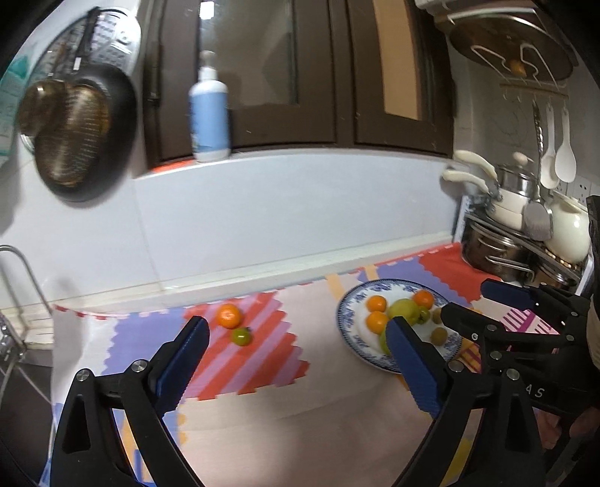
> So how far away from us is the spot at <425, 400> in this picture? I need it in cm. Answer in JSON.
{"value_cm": 6.3}
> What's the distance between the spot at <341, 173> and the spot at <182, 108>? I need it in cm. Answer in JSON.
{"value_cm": 30.5}
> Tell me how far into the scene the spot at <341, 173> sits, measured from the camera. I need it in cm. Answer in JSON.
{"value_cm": 37.9}
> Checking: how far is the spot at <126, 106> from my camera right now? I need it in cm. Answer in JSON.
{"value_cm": 20.3}
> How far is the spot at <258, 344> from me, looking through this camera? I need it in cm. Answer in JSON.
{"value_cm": 31.8}
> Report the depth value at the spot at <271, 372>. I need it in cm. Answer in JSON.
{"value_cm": 27.6}
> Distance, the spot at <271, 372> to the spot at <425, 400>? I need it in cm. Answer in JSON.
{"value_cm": 25.0}
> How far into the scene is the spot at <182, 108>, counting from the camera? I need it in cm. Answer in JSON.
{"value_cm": 30.3}
